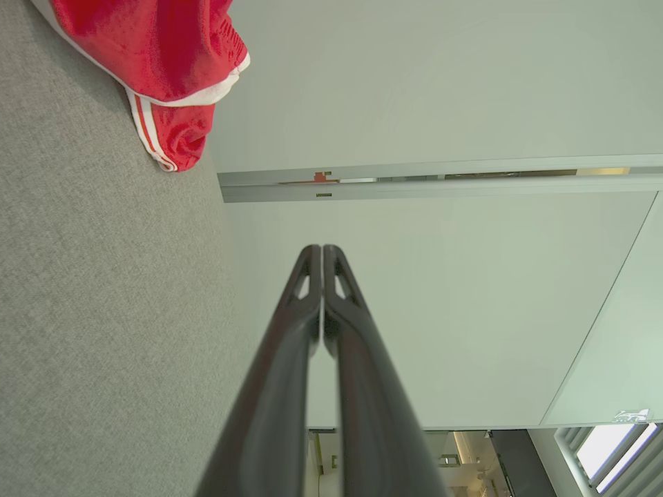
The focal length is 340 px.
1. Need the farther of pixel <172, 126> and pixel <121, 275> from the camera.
pixel <172, 126>
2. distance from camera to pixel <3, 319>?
approx. 13.8cm
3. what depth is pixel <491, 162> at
approx. 71.7cm
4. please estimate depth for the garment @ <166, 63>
approx. 18.7cm
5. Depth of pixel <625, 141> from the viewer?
approx. 68.8cm
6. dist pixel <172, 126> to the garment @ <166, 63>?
approx. 7.6cm
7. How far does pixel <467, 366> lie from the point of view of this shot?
approx. 109.9cm
